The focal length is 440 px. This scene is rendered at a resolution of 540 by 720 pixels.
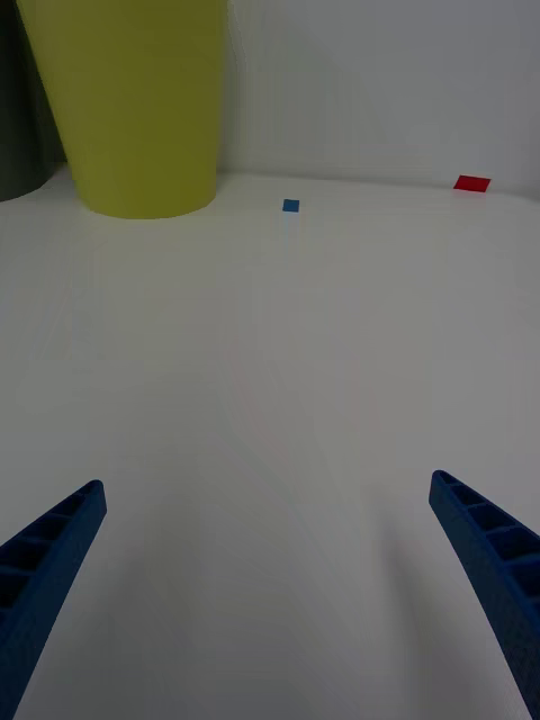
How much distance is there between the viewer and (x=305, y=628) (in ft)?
0.57

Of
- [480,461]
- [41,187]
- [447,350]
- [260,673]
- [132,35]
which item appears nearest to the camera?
[260,673]

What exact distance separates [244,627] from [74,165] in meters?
0.46

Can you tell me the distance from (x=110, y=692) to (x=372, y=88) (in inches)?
24.20

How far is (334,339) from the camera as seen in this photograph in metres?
0.33

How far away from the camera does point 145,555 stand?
0.635 feet

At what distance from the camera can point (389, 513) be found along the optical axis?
0.22 m

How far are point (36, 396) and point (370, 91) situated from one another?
51.5cm

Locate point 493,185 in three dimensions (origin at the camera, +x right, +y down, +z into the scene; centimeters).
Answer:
(31.4, -24.6, 60.2)

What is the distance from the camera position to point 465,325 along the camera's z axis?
348 mm

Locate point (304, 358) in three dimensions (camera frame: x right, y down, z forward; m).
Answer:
(0.027, -0.003, 0.306)

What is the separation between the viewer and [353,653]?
16.9 centimetres

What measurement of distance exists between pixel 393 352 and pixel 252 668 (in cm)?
21.9

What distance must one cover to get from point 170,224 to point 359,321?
0.24 metres

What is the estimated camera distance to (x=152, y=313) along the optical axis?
338 millimetres

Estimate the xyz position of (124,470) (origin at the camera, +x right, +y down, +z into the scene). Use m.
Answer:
(-0.072, 0.055, 0.227)

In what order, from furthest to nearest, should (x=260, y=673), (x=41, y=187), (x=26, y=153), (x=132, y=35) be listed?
(x=41, y=187)
(x=26, y=153)
(x=132, y=35)
(x=260, y=673)

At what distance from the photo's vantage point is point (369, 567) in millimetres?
195

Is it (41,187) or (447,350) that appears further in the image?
(41,187)

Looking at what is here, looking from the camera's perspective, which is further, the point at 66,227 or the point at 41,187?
the point at 41,187

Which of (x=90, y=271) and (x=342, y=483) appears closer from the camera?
(x=342, y=483)

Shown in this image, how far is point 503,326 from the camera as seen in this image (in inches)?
13.78

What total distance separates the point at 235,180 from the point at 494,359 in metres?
0.41
